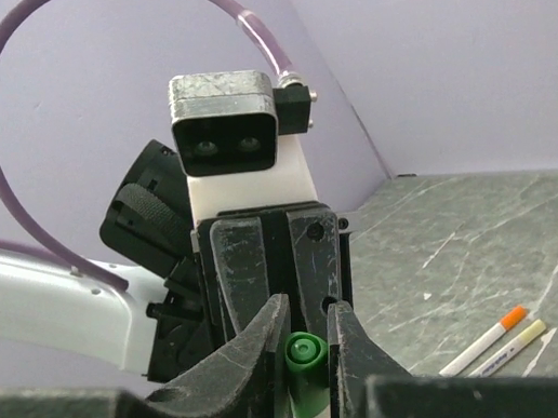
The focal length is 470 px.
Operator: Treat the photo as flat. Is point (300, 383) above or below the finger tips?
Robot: below
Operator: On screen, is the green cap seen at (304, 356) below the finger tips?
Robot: yes
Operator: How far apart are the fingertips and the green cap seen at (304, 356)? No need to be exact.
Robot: 2 centimetres
